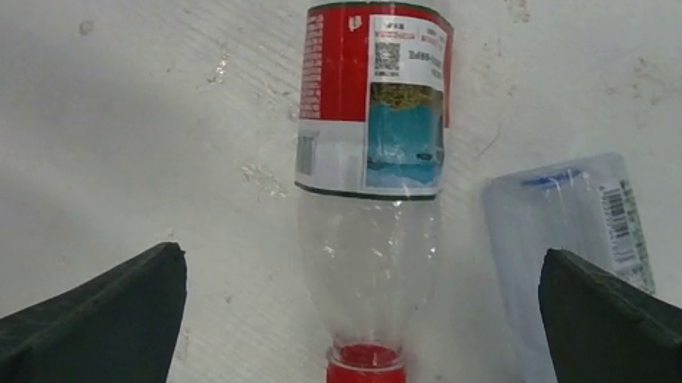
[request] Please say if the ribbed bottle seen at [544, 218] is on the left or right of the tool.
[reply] right
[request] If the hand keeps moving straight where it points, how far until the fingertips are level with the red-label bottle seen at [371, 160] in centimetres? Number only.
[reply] 6
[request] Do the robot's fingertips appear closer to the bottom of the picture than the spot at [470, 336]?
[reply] no
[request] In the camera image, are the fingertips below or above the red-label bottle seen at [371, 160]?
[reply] below
